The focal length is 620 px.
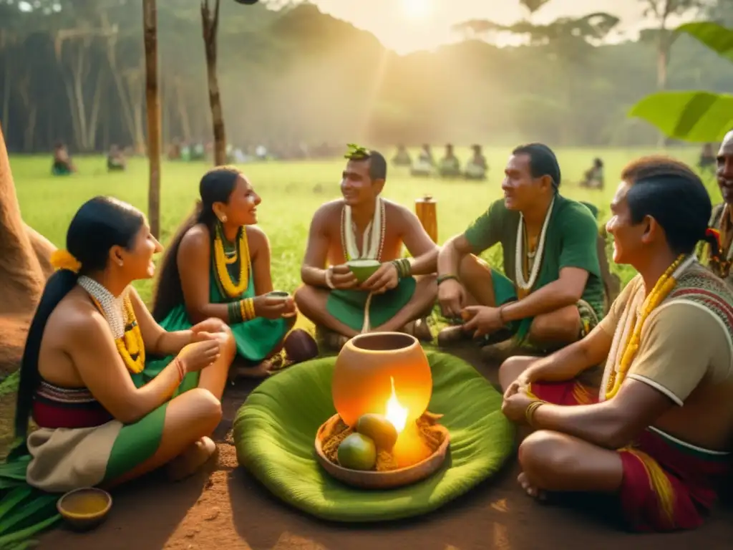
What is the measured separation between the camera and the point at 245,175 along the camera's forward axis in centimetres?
412

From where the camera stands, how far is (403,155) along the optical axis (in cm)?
1719

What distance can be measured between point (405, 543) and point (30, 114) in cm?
1891

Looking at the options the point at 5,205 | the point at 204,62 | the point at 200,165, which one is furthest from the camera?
the point at 204,62

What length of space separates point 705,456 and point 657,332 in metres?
0.58

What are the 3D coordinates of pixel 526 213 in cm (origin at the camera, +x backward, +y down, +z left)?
(-414, -41, -106)

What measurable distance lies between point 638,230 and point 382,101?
2051 centimetres

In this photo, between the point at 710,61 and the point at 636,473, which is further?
the point at 710,61

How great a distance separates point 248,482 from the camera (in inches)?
116

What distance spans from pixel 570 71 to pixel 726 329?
24.7 metres

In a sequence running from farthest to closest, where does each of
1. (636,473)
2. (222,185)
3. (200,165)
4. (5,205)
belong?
1. (200,165)
2. (5,205)
3. (222,185)
4. (636,473)

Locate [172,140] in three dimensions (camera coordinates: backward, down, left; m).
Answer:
(-21.28, -4.57, 6.60)

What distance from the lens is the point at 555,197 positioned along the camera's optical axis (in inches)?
160

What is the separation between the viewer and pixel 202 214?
4125 millimetres

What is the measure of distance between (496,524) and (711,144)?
512 inches

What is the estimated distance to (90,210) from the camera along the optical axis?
2.64 m

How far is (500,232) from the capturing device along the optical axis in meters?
4.44

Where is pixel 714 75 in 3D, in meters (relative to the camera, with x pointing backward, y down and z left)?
(-22.73, -7.25, -12.65)

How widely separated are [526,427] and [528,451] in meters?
0.95

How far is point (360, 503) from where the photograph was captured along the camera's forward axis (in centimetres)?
255

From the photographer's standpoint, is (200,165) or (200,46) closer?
(200,165)

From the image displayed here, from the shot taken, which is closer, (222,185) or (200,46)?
(222,185)

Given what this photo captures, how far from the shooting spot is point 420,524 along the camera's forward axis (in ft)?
8.42
